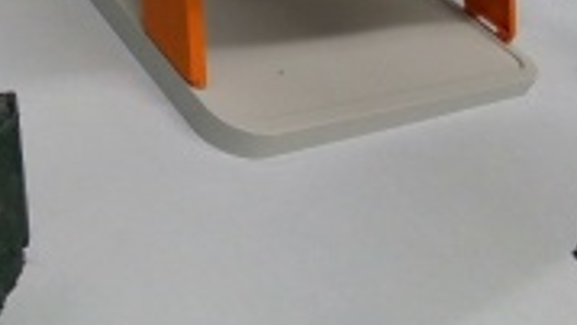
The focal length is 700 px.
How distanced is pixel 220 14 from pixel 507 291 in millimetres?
172

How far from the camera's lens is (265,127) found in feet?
0.884

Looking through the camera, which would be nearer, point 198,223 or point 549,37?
point 198,223

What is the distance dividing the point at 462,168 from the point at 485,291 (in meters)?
0.072

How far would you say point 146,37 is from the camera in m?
0.280

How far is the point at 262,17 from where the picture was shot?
34.0cm

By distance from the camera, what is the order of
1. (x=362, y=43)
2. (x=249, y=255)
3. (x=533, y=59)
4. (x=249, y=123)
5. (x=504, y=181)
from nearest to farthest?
(x=249, y=255) → (x=249, y=123) → (x=504, y=181) → (x=362, y=43) → (x=533, y=59)

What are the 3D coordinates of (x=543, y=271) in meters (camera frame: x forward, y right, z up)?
(0.286, 0.099, -0.042)

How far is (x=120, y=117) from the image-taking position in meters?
0.256

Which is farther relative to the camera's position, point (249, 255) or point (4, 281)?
point (249, 255)

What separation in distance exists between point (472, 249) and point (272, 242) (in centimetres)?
8.6

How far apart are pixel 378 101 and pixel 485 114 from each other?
0.078 meters

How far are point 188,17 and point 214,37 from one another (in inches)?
1.88

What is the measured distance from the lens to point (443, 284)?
0.842 ft

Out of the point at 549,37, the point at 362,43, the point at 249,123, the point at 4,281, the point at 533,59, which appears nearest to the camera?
the point at 4,281

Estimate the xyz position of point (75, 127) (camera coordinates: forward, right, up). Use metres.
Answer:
(0.243, -0.075, 0.013)

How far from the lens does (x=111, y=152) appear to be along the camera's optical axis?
24.1 cm

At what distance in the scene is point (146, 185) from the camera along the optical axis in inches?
9.27

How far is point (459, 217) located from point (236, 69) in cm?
10.9

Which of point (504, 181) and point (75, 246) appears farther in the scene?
point (504, 181)

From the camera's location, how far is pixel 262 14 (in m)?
0.342

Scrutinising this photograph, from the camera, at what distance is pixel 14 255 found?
0.343ft

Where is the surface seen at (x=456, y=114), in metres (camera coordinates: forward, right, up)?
(0.357, 0.084, 0.025)
